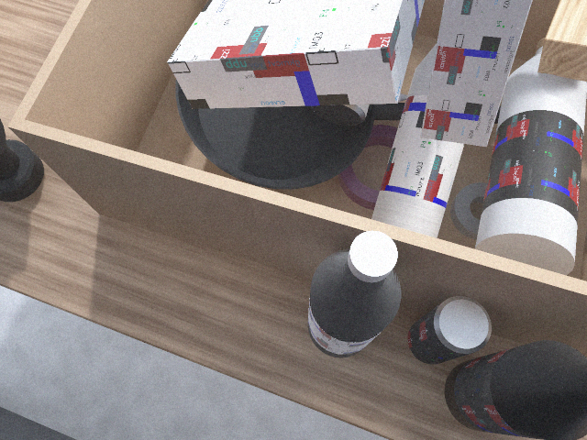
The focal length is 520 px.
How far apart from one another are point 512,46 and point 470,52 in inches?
1.16

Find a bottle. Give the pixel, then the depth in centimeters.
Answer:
(354,295), 38.2 centimeters

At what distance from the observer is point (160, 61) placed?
2.236 ft

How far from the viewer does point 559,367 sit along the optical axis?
0.373 metres

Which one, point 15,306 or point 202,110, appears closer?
point 202,110

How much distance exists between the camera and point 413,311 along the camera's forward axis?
24.23 inches

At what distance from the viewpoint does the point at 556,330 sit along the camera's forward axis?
0.510m

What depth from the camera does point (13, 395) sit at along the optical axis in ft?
4.634

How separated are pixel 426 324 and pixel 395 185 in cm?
15.3

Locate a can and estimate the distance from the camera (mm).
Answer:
(449, 331), 475 mm

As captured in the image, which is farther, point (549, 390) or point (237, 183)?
point (237, 183)

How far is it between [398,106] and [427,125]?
0.191m

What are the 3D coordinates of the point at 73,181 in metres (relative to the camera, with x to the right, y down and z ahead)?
(-0.235, -0.041, 0.556)

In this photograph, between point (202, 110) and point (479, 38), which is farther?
point (202, 110)

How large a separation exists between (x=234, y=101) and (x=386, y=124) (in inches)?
10.94

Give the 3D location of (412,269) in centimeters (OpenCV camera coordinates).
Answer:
(10.8, 4.6, 47.4)

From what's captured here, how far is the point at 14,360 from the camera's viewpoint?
1.444 metres

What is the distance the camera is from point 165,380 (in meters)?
1.420

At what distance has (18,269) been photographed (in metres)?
0.639
